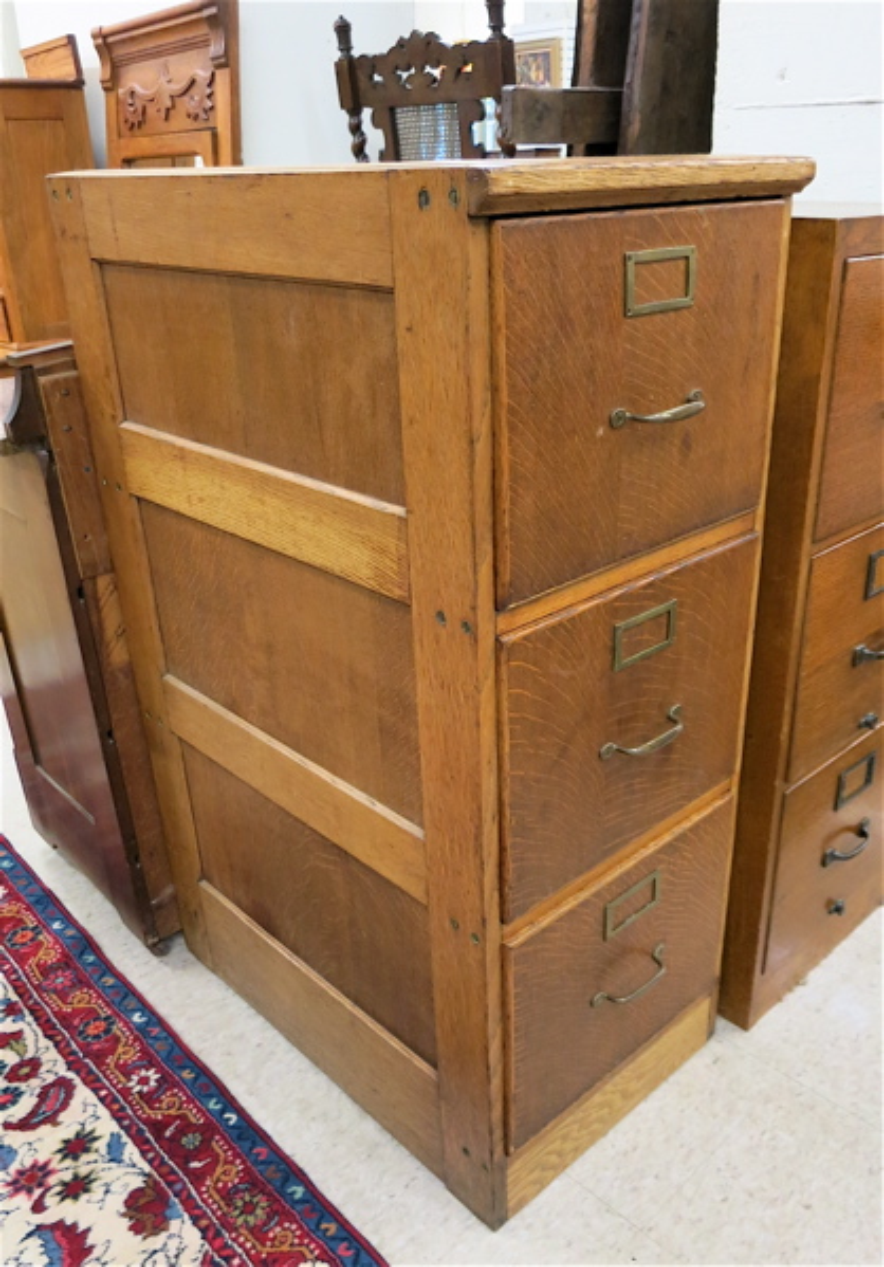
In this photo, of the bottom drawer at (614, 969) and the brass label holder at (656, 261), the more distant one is the bottom drawer.
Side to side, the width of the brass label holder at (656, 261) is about sixty-nine millimetres.
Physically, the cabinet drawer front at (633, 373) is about two hundred ninety-nine millimetres in length.
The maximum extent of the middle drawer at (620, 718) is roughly three hundred seventy-seven millimetres.
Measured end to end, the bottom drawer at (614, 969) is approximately three hundred seventy-two millimetres.
